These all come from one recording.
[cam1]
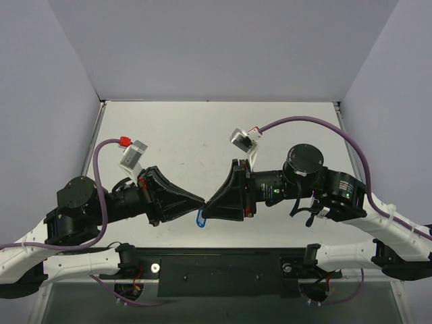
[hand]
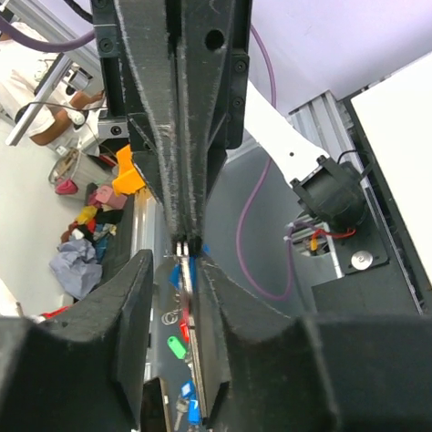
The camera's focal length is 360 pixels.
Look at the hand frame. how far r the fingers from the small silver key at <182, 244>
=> 2 centimetres
